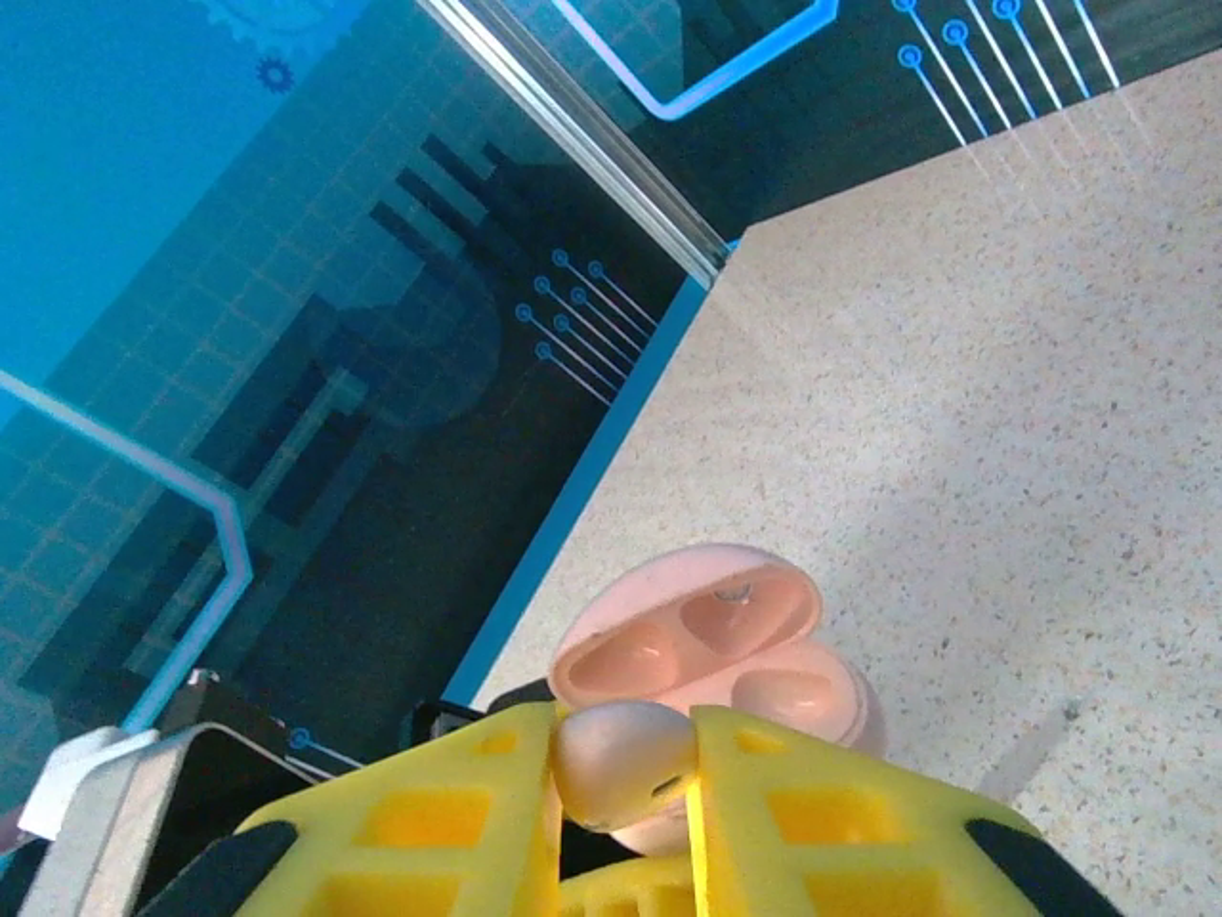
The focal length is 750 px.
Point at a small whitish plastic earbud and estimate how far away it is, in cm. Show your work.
Location: (621, 753)
Endpoints: (607, 704), (645, 816)
Size in pixels = √((645 − 607)² + (816 − 704)²) = 118 px
Actual size ≈ 1.3 cm
Depth = focal length × actual size ÷ size in pixels = 750 × 1.3 ÷ 118 = 8.3 cm
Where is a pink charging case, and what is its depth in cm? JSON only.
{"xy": [711, 621], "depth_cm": 12.4}
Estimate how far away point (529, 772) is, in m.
0.072
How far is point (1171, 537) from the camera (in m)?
0.306
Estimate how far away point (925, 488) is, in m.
0.419
